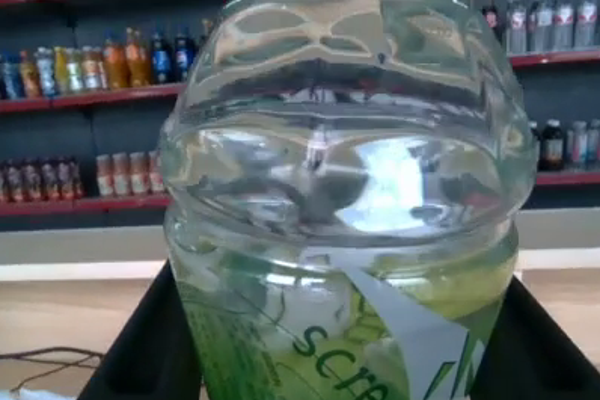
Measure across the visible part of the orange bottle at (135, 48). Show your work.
Real size: about 22.4 cm
Endpoints: (132, 28), (143, 85)
Apparent size = sqrt((143 - 132)^2 + (85 - 28)^2) = 58 px
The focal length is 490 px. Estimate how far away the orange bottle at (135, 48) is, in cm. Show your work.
Distance from the camera = focal length * real size / apparent size = 490 * 22.4 / 58 = 189.2 cm
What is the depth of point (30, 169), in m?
1.98
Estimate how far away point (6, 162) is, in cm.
199.5
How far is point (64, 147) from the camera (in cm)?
218.5
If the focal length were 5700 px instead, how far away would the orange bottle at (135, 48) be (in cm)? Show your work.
Distance from the camera = focal length * real size / apparent size = 5700 * 22.4 / 58 = 2201.4 cm
